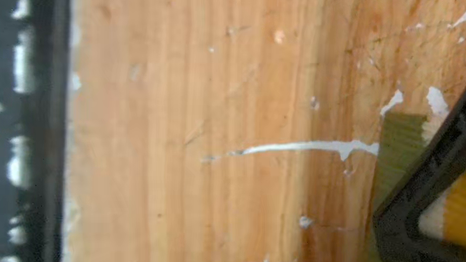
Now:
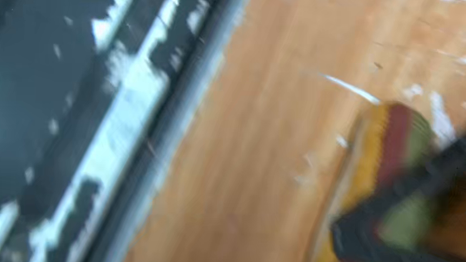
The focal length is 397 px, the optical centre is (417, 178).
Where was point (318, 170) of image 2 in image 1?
out of view
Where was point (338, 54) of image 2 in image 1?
[250, 111]
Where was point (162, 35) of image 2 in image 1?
out of view
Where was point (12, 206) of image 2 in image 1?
out of view
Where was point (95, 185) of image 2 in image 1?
out of view
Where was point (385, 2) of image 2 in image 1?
out of view
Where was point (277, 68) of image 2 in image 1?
[164, 176]
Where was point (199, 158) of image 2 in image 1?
out of view
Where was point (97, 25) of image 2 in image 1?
out of view
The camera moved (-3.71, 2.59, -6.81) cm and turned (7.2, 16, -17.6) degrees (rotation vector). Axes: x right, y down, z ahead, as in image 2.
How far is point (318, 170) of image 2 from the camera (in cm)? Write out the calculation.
In image 1: out of view, so can't triangulate
Estimated depth: about 16.9 cm
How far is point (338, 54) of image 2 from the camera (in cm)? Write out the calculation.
In image 1: (250, 111)
Lens distortion: small, but non-square pixels can throw off triangulation
Estimated depth: about 16.5 cm
